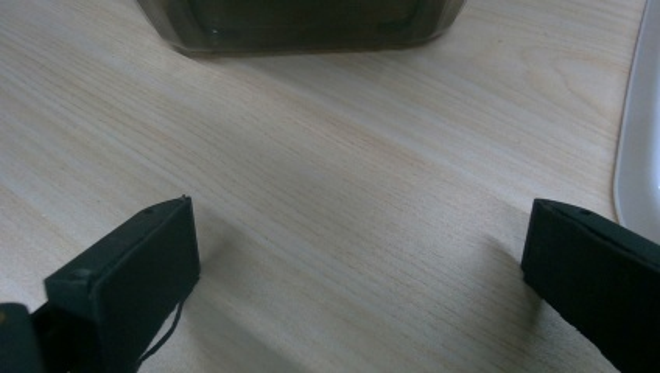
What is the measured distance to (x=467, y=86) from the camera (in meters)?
0.129

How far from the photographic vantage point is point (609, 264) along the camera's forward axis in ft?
0.204

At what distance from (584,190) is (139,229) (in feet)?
0.419

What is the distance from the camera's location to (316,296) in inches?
3.71

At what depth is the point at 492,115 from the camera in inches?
4.82

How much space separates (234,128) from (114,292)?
0.247 ft

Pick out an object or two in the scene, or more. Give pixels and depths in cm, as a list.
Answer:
- box wall (302,28): 12.7 cm

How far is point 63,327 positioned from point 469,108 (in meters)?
0.128

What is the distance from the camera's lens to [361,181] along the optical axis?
0.362ft

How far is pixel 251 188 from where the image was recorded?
4.30 inches

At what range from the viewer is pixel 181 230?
75mm

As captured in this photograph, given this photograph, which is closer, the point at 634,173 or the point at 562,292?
the point at 562,292

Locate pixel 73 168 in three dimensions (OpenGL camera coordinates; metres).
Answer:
(-0.086, 0.006, -0.112)

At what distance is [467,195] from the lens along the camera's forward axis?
0.108 m

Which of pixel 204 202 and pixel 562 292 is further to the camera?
pixel 204 202

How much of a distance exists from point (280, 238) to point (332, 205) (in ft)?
0.062

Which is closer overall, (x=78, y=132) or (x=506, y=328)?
(x=506, y=328)

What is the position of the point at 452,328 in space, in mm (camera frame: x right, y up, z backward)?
(33, -38, -90)
